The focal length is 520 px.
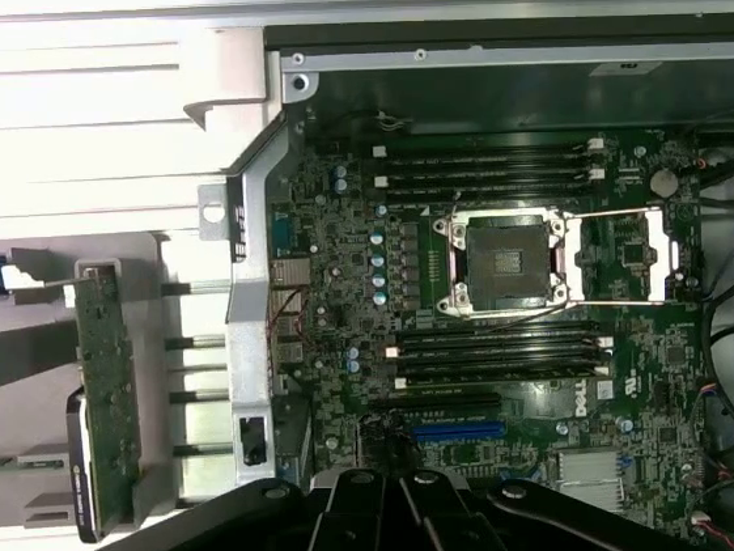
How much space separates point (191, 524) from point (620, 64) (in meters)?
0.251

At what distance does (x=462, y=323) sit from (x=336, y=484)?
0.268 meters

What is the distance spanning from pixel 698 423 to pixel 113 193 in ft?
1.495

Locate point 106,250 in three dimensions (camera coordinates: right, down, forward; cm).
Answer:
(-18.7, -1.8, 36.6)

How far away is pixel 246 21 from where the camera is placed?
37.1 cm

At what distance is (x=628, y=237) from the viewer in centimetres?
36.7

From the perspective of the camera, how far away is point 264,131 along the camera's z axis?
21.4 cm

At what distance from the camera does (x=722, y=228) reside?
38.0 centimetres

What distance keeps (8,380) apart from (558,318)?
350mm

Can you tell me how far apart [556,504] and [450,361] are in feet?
0.869

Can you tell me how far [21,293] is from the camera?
0.330 meters

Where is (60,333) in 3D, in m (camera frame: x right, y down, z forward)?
(-0.212, 0.040, 0.351)

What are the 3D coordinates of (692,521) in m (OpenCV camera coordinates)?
(0.237, 0.179, 0.371)

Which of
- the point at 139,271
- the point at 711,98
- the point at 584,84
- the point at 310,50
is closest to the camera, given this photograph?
the point at 310,50

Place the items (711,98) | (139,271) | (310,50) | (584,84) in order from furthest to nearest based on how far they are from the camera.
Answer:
(139,271) > (711,98) > (584,84) > (310,50)

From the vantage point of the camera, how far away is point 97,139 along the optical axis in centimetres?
37.0

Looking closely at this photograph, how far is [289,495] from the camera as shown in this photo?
0.098 metres

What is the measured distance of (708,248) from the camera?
1.232 feet

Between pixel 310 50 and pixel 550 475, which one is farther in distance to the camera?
pixel 550 475

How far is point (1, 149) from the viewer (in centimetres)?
36.8

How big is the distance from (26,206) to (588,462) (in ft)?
1.458

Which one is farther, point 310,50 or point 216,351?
point 216,351
